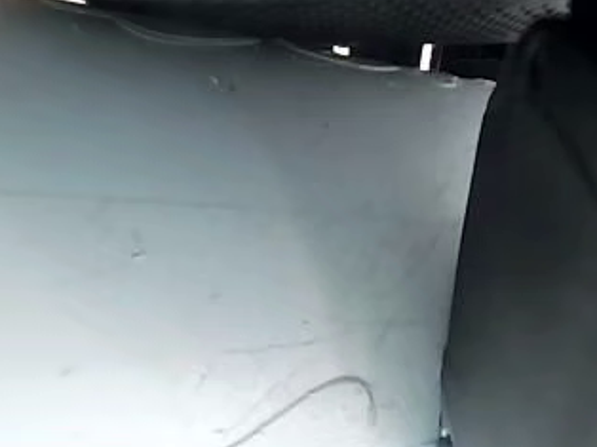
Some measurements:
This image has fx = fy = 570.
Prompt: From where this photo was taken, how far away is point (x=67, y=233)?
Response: 72 mm, roughly.

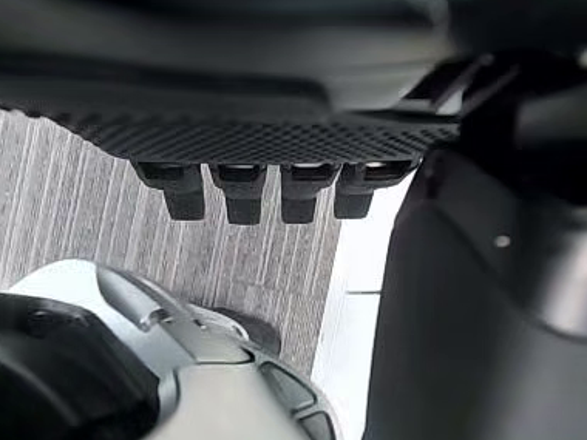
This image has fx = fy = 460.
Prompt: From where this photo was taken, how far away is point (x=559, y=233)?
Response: 46 mm, roughly.

